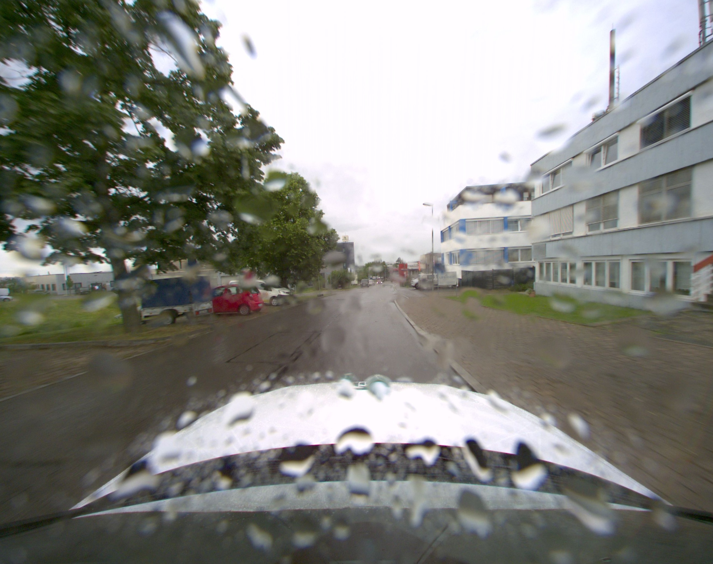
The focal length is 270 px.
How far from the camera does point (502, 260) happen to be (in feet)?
94.7

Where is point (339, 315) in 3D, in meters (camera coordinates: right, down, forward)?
(-0.98, 1.53, 11.68)

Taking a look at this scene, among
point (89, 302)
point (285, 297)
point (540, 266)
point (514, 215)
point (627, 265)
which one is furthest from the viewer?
point (89, 302)

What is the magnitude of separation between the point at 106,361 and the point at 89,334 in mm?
4096

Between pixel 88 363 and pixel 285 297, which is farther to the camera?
pixel 285 297

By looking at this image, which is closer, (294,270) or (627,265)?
(627,265)

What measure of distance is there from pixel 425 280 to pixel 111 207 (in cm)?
2688

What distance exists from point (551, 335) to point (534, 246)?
17.7m

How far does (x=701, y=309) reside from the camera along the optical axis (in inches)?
250

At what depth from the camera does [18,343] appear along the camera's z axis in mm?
7067

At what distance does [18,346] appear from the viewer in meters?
6.98

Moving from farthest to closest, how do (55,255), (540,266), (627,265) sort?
(540,266) → (627,265) → (55,255)

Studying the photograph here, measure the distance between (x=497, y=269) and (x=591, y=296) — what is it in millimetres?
10046

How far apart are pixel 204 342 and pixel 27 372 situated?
287cm

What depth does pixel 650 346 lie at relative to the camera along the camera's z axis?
485 centimetres

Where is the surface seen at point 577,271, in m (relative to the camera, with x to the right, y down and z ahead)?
(13.26, -0.51, 16.35)

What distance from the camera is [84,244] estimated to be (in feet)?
23.0

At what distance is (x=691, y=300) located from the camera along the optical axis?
21.3ft

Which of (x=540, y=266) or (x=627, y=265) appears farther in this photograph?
(x=540, y=266)

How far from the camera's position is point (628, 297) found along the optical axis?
42.3 feet

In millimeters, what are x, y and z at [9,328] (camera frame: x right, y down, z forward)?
(-11842, 1587, 8971)

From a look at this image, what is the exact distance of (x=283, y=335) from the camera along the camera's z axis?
24.9 feet

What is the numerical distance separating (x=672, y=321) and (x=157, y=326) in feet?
47.8
